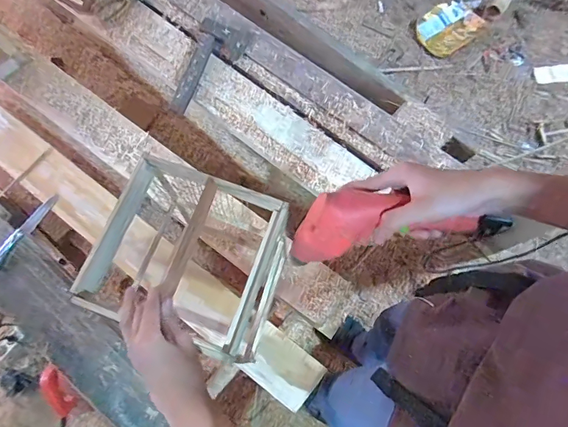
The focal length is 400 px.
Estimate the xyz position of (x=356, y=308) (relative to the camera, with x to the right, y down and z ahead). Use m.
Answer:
(0.259, 0.337, 1.415)

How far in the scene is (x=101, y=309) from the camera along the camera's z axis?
49.0 centimetres

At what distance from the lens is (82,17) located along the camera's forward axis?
1122 mm

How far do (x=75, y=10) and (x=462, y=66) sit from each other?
58.63 inches

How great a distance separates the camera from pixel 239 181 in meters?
1.279

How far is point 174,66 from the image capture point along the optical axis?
106.1 centimetres

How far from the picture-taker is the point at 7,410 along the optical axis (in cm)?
129.0

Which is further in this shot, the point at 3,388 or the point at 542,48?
the point at 542,48

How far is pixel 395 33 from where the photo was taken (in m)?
1.762

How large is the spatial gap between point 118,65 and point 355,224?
1250 millimetres

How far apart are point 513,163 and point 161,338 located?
5.277ft

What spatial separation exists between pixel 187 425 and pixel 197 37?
37.85 inches

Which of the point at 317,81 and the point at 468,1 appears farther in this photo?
the point at 468,1

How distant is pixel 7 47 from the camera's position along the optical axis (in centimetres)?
99.7

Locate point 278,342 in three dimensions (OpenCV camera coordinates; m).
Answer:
(-0.011, 0.268, 0.825)

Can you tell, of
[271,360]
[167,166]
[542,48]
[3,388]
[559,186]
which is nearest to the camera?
[559,186]

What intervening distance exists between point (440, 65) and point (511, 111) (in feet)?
1.156

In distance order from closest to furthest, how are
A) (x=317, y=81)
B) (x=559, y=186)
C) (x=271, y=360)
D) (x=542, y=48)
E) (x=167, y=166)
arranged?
1. (x=559, y=186)
2. (x=167, y=166)
3. (x=271, y=360)
4. (x=317, y=81)
5. (x=542, y=48)

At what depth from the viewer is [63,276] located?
36.10 inches

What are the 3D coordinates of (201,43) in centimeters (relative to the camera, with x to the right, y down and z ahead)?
(-21.7, -44.8, 104.5)

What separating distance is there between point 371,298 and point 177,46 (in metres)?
1.030

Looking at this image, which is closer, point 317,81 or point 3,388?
point 317,81

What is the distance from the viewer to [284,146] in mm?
1001
